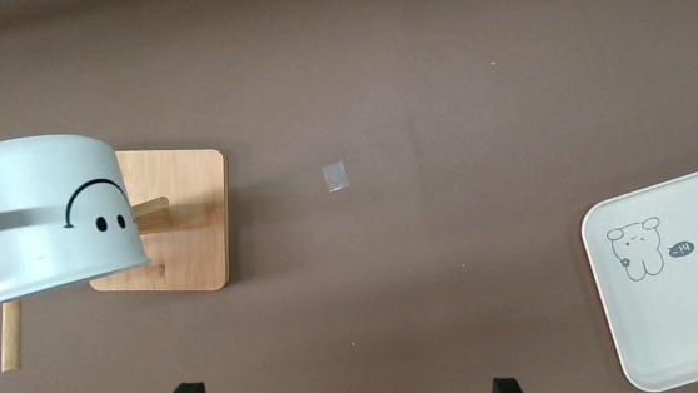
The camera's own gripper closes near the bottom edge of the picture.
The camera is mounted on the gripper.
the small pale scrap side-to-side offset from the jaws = Left 43 millimeters.
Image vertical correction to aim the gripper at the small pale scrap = Up.
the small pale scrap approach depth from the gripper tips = 391 millimeters.
